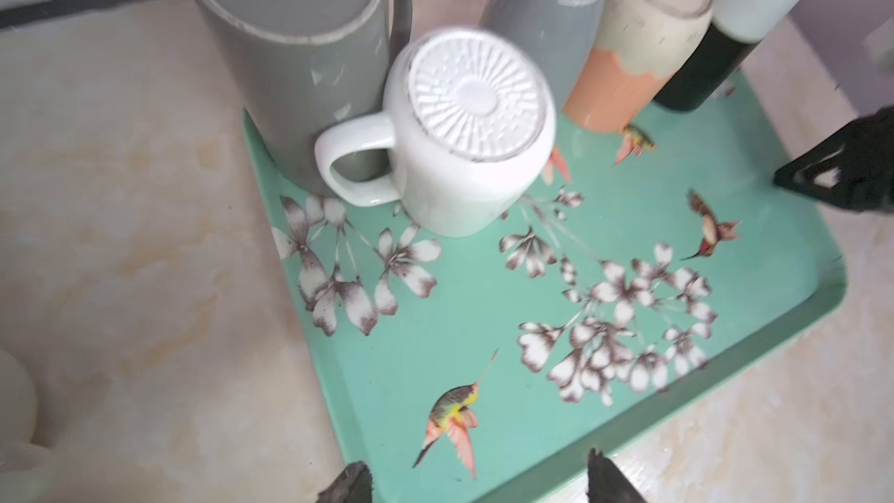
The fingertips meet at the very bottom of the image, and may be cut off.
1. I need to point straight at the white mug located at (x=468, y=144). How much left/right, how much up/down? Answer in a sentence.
Shift 0.3 cm to the left and 6.6 cm up.
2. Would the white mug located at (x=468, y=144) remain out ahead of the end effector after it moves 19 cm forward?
no
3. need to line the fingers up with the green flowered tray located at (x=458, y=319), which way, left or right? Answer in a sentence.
For the green flowered tray located at (x=458, y=319), it's left.
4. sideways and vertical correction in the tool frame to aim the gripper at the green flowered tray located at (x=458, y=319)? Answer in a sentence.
Aligning the claw with the green flowered tray located at (x=458, y=319) in the gripper's frame takes 1.1 cm to the left and 4.2 cm down.
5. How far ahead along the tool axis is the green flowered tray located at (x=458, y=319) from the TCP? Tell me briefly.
Estimated 14.3 cm.
